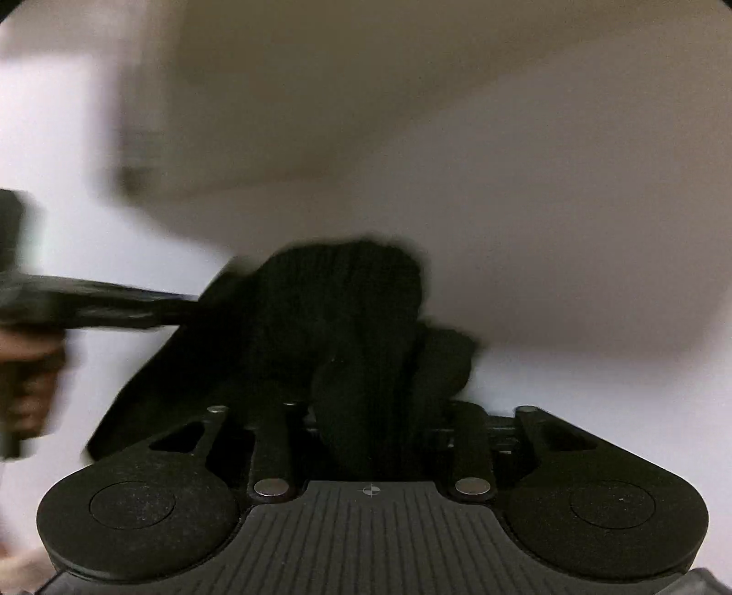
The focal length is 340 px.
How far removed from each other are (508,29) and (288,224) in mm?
276

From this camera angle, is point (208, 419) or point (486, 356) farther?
point (486, 356)

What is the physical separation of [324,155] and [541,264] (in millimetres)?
236

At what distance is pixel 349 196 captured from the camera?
0.349 m

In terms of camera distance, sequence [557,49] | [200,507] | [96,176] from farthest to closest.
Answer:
[96,176], [557,49], [200,507]

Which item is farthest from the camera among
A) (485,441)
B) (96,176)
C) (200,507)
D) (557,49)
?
(96,176)

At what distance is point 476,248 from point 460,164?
0.069m

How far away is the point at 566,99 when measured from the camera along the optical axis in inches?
6.92

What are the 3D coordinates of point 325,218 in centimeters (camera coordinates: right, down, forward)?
(-5.3, -9.7, 36.6)

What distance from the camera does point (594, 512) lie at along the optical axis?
0.043 meters

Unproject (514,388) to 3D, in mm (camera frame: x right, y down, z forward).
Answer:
(118, 68, 262)

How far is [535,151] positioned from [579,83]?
6.5cm

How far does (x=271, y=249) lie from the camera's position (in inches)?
13.15

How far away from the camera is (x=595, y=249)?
0.193m

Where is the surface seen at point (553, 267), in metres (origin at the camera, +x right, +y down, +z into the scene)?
(0.128, -0.028, 0.219)

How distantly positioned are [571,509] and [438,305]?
0.262m

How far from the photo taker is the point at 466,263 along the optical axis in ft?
0.895

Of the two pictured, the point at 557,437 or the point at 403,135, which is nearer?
the point at 557,437

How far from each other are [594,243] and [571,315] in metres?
0.054

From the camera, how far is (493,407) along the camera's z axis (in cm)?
27.9

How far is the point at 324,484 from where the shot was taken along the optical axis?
5.9 centimetres

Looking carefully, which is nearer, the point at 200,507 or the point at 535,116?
the point at 200,507

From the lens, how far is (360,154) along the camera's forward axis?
1.060 ft
